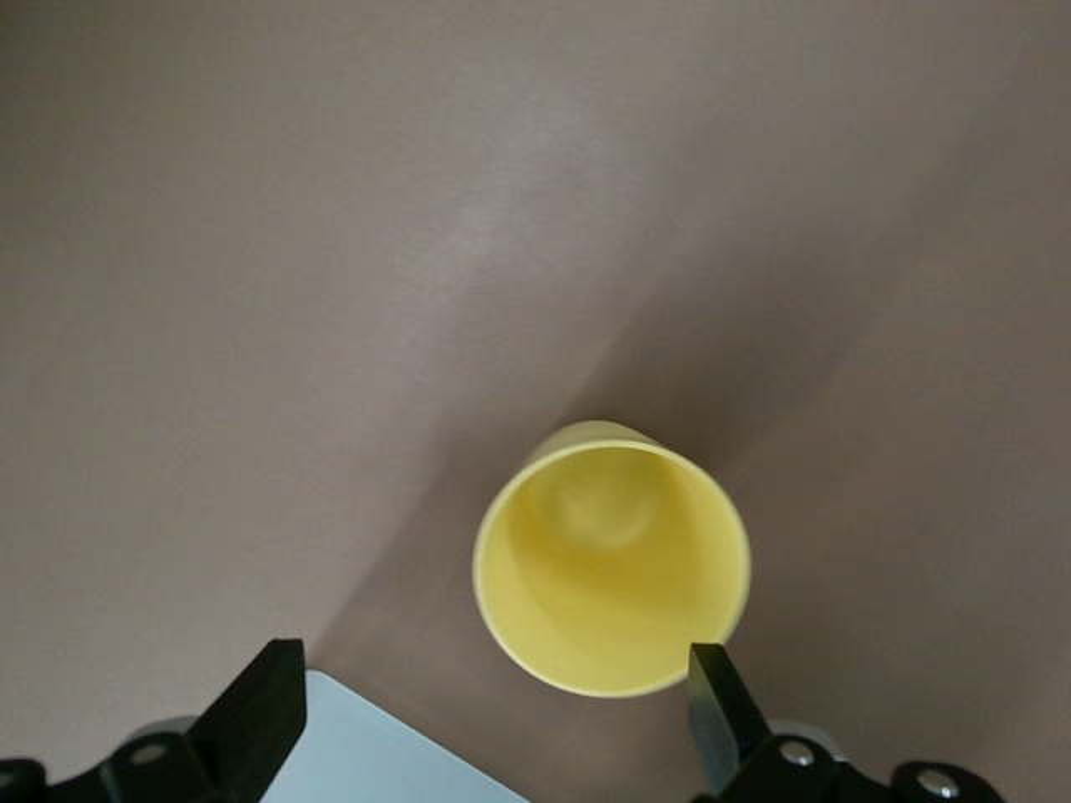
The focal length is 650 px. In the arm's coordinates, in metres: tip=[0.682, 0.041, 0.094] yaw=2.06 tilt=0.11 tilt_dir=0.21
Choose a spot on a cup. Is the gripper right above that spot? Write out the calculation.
Cup: at (613, 562)
Where the gripper would land: (513, 571)
Gap right in the image ≈ 0.036 m
Gap up in the image ≈ -0.018 m
Image right, in the arm's axes = (cos(yaw), sin(yaw)) = (cos(2.06), sin(2.06)) = (-0.470, 0.883)
Image up, in the arm's axes = (-sin(yaw), cos(yaw)) = (-0.883, -0.470)
Move = gap right * image right + gap up * image up = 0.036 * (-0.470, 0.883) + (-0.018) * (-0.883, -0.470) = (-0.001, 0.040) m
Target = tip + move = (0.682, 0.041) + (-0.001, 0.040) = (0.681, 0.081) m
Length of the move = sqrt((-0.001)^2 + 0.040^2) = 0.040 m
Lined up (within 0.02 m)? 0.040 >= 0.02, so no
